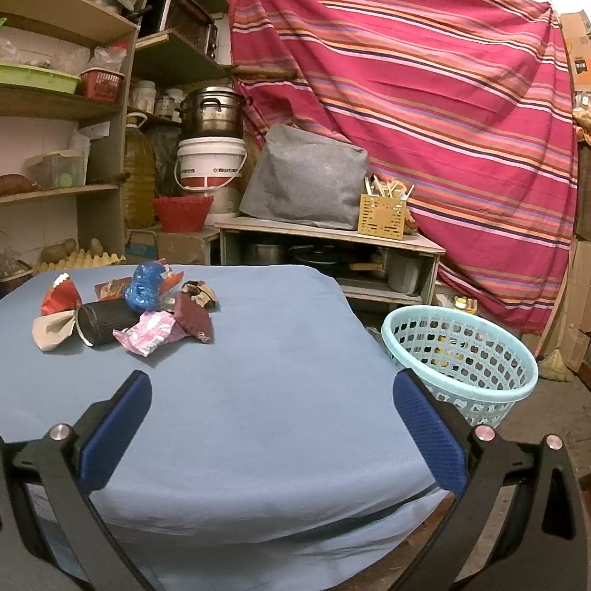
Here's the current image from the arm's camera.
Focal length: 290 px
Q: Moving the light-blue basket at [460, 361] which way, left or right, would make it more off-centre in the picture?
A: right
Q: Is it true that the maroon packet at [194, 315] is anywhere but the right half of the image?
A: yes
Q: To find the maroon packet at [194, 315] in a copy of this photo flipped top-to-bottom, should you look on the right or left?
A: left
